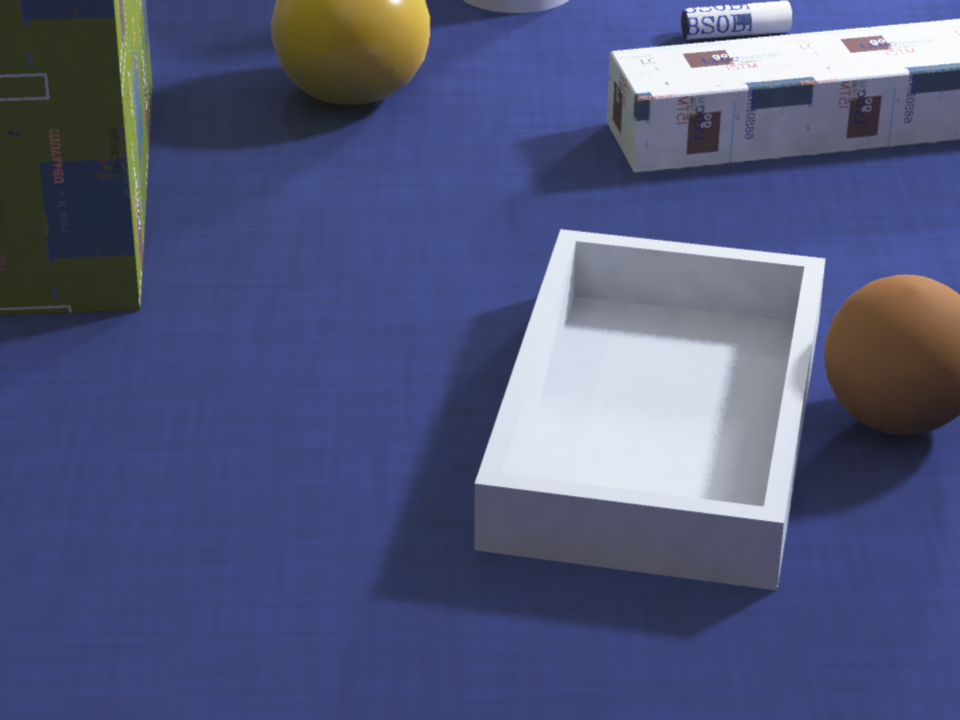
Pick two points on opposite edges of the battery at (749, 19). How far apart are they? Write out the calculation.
Physical span ≈ 5.2 cm
Edges: (681, 24), (791, 16)
Span in pixels = √((791 - 681)² + (24 - 16)²) = 110 px
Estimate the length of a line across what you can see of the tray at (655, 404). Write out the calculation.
Physical span ≈ 10.2 cm
Edges: (508, 385), (802, 424)
Span in pixels = √((802 - 508)² + (424 - 385)²) = 297 px
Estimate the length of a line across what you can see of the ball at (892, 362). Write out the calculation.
Physical span ≈ 5.5 cm
Edges: (892, 276), (892, 433)
Span in pixels = 433 - 276 = 157 px
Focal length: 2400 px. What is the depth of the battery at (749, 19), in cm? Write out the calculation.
Depth = focal length × physical span / span in pixels = 2400 × 5.2 / 110 = 113.5 cm
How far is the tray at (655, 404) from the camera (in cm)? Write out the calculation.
Depth = focal length × physical span / span in pixels = 2400 × 10.2 / 297 = 82.4 cm
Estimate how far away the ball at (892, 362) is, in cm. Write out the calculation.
Depth = focal length × physical span / span in pixels = 2400 × 5.5 / 157 = 84.1 cm
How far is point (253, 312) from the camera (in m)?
0.92
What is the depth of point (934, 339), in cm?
82.5
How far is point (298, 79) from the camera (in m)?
1.04
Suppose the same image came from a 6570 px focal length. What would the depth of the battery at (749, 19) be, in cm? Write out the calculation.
Depth = focal length × physical span / span in pixels = 6570 × 5.2 / 110 = 310.6 cm
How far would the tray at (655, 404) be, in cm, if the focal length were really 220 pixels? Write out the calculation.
Depth = focal length × physical span / span in pixels = 220 × 10.2 / 297 = 7.6 cm
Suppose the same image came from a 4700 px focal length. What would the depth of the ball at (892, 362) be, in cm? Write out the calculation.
Depth = focal length × physical span / span in pixels = 4700 × 5.5 / 157 = 164.6 cm
